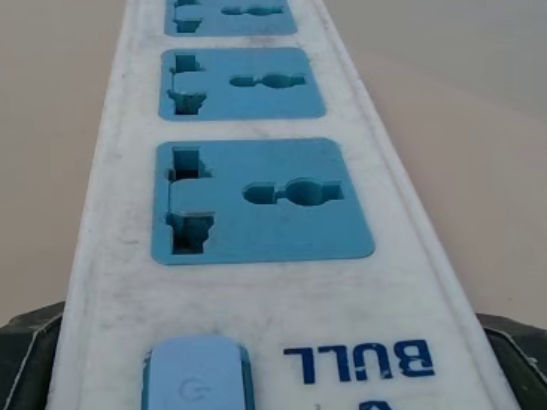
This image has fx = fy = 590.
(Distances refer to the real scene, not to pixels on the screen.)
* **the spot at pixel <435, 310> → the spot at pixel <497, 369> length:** 10 millimetres
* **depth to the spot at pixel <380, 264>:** 85 millimetres
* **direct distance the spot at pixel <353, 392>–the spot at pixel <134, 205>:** 44 millimetres
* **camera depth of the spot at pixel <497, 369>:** 73 millimetres
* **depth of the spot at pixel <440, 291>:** 82 millimetres
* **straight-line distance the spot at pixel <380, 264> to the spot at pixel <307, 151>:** 29 millimetres
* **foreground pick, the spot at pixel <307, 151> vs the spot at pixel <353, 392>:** the spot at pixel <353, 392>
